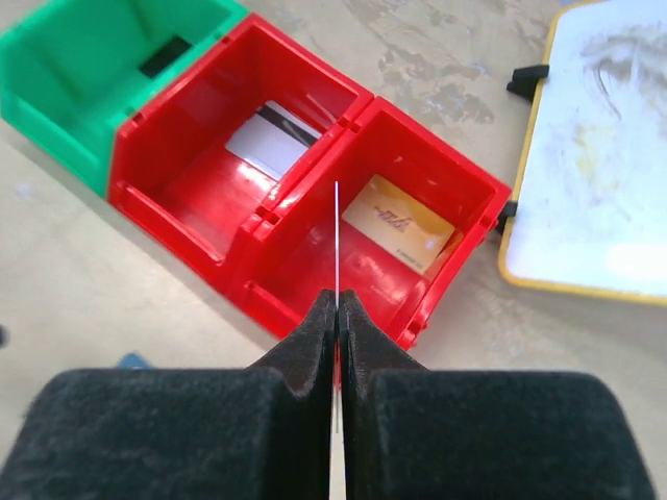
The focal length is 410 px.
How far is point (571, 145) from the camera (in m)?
0.34
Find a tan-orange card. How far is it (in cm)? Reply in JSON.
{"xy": [406, 228], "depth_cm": 34.8}
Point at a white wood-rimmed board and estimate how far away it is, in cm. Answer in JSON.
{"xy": [587, 233], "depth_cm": 30.4}
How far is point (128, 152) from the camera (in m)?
0.29
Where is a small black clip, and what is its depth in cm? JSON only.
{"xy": [526, 77], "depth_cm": 37.5}
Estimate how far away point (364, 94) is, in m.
0.30
